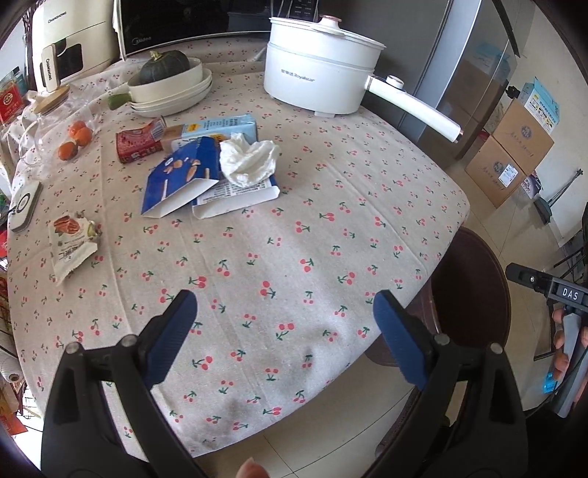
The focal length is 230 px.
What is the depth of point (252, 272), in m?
0.211
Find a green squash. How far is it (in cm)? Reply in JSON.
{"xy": [164, 65], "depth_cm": 27.5}
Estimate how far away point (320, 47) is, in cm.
27.3
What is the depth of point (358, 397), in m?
0.401
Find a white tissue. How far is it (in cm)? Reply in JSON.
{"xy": [246, 165], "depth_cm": 21.0}
